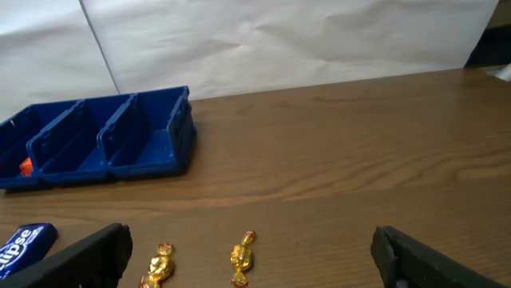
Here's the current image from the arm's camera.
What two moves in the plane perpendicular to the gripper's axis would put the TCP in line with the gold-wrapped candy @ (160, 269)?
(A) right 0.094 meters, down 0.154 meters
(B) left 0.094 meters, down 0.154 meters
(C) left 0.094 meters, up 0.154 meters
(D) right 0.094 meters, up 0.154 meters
B
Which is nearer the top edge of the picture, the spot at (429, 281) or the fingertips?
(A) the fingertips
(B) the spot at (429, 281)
A
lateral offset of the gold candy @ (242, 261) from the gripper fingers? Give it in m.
Left 0.014 meters.
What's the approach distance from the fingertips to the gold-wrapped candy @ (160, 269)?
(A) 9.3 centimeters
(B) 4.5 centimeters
A
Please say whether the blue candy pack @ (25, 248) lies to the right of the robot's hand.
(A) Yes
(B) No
B
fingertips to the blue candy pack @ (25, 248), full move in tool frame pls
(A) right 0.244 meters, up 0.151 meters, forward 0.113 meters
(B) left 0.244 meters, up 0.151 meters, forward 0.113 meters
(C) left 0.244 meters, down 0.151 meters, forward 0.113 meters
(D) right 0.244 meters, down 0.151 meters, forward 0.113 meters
C
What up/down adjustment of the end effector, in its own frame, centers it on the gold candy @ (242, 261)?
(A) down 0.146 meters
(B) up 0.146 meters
A
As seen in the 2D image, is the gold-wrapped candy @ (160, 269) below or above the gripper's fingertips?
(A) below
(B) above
A
